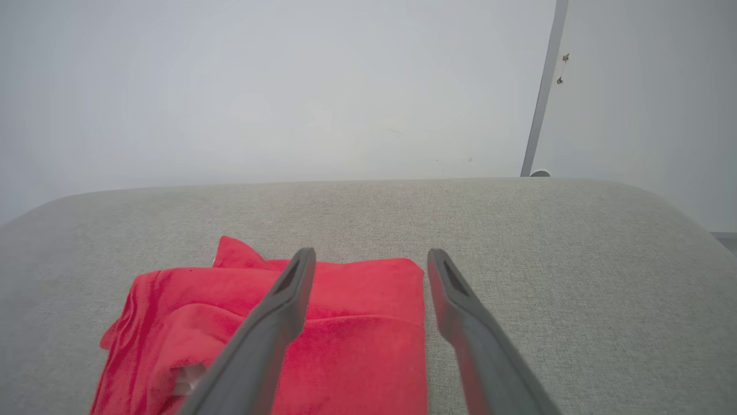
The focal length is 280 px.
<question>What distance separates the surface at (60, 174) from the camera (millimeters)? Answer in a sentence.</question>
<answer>The camera is separated from the surface at (60, 174) by 723 mm.</answer>
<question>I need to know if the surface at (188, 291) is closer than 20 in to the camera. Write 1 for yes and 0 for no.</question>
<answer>1</answer>
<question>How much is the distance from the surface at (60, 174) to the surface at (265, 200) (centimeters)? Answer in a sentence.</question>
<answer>The direct distance between the surface at (60, 174) and the surface at (265, 200) works out to 75.4 cm.</answer>
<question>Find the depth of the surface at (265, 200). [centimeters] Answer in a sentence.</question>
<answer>From where the picture was taken, the surface at (265, 200) is about 39.9 cm away.</answer>
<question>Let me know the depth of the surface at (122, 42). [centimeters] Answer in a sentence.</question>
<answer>From the lens, the surface at (122, 42) is about 52.9 cm away.</answer>
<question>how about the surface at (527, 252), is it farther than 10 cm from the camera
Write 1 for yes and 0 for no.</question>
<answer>1</answer>
